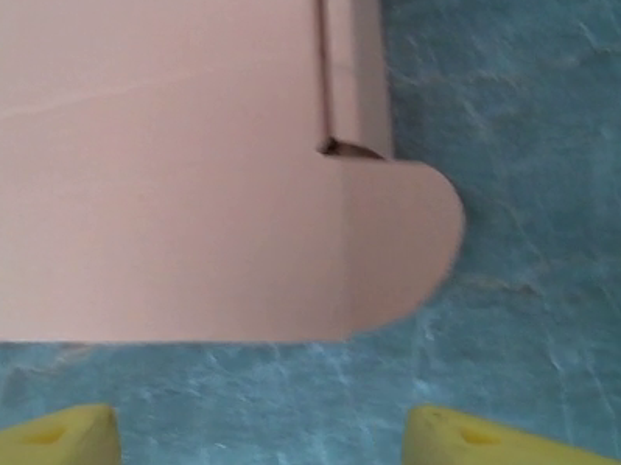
Query: what depth is the point at [433, 192] at
(in millimetres) Roughly is fine. Tell me briefly.
Result: 140 mm, roughly.
Query: the depth at the point at [218, 47] (millimetres)? Roughly is fine. Tell me briefly.
Result: Roughly 144 mm from the viewpoint.
Query: Estimate the real-world distance between the point at [226, 246] and the point at [173, 227]. (in millimetres) Roughly is fine. Tell me briefly.
Result: roughly 15 mm
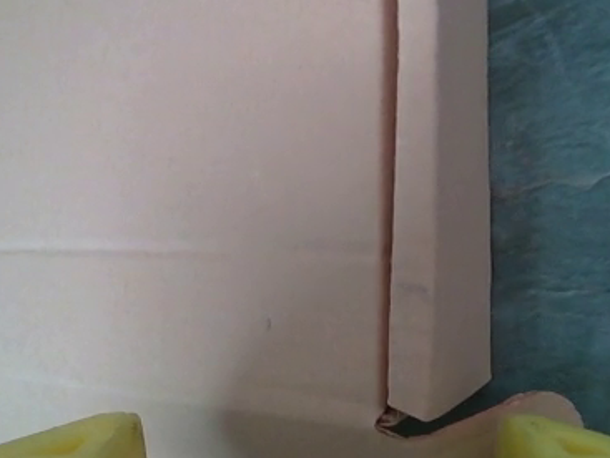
Query: what depth is the point at [333, 208] at
(in millimetres) Roughly is fine. Tell me briefly.
Result: 99 mm, roughly.
Query: the depth at the point at [42, 294] (millimetres)? Roughly is fine. Tell me briefly.
Result: Roughly 133 mm from the viewpoint.
Query: Estimate the real-world distance between the point at [333, 208] and the point at [494, 4]. (in millimetres) Roughly is fine. Tell me briefly.
Result: roughly 60 mm
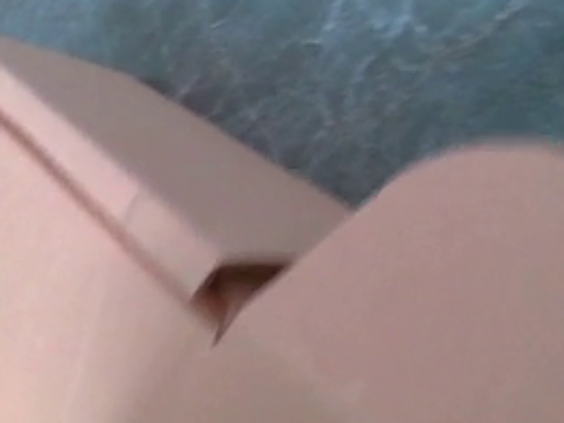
Query: what depth is the point at [178, 330] at
(in millimetres) Roughly is fine. Tell me briefly.
Result: 87 mm, roughly.
Query: the depth at the point at [150, 248] (millimetres)? Roughly is fine. Tell me briefly.
Result: Roughly 91 mm from the viewpoint.
Query: Estimate the real-world distance between the point at [426, 274] and the point at [300, 263]. (in millimetres) Roughly is fine. Tell me briefly.
Result: roughly 14 mm
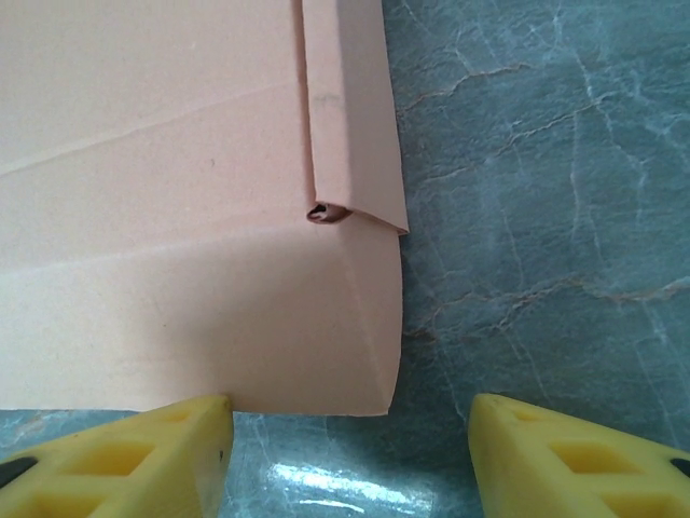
Query: what depth is the point at [348, 89] at
(in millimetres) Roughly is fine. Tell me briefly.
Result: 76 mm, roughly.
Query: the depth at the point at [178, 356] (millimetres)? Roughly is fine. Tell me briefly.
Result: Roughly 93 mm from the viewpoint.
Query: Estimate the real-world distance between the point at [78, 220] and the point at [348, 89]. (in millimetres) Roughly is fine. Tell me briefly.
Result: roughly 68 mm
